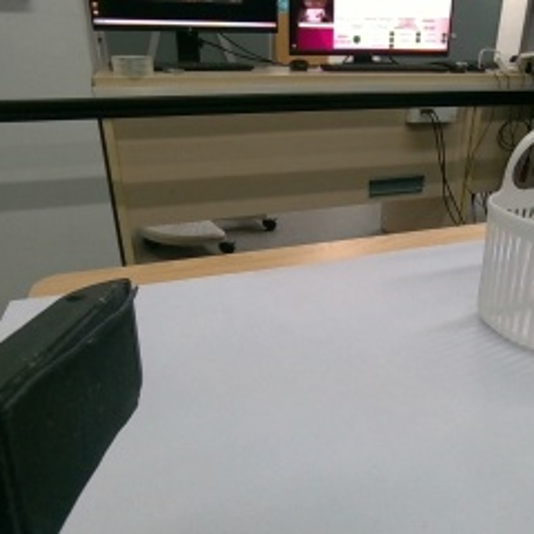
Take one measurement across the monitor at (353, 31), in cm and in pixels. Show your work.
Actual size ~ 59.5 cm
Endpoints: (290, 31), (450, 31)
Apparent size = 450 - 290 = 160 px
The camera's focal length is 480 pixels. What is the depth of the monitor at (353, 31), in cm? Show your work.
Depth = focal length * actual size / apparent size = 480 * 59.5 / 160 = 178.5 cm
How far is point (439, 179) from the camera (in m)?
1.68
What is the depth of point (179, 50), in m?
1.69
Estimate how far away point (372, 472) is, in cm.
23.5
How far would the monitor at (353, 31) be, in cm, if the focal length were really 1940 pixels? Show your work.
Depth = focal length * actual size / apparent size = 1940 * 59.5 / 160 = 721.4 cm
